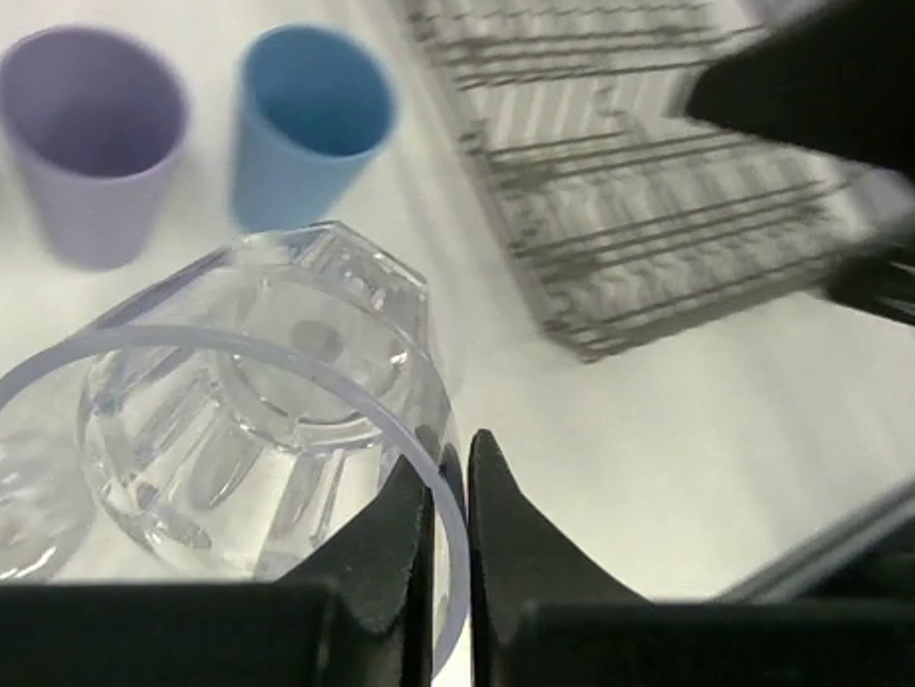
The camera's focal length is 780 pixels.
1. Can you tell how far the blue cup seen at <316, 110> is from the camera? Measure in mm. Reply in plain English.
Relative to the camera, the blue cup seen at <316, 110> sits at a depth of 475 millimetres.
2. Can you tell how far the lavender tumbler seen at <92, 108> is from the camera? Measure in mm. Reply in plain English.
Relative to the camera, the lavender tumbler seen at <92, 108> sits at a depth of 414 millimetres.
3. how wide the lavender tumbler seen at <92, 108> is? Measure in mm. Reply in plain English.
The width of the lavender tumbler seen at <92, 108> is 83 millimetres.
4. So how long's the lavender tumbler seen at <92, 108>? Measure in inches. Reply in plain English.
Judging from the image, the lavender tumbler seen at <92, 108> is about 4.8 inches long.
